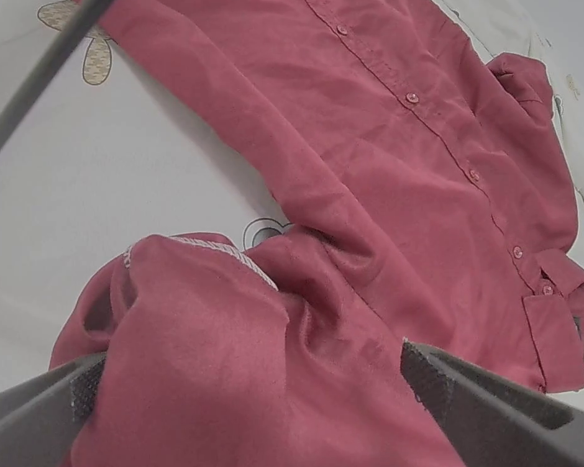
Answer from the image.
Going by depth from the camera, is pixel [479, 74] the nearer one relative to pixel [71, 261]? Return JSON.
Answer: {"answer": false}
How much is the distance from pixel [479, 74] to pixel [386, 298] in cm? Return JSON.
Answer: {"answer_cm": 34.0}
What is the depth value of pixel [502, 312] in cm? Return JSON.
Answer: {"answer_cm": 24.4}
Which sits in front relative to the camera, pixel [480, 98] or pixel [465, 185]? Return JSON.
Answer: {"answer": "pixel [465, 185]"}
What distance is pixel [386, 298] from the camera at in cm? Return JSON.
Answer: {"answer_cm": 15.3}
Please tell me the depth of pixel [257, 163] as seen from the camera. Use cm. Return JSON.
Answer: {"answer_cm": 14.1}
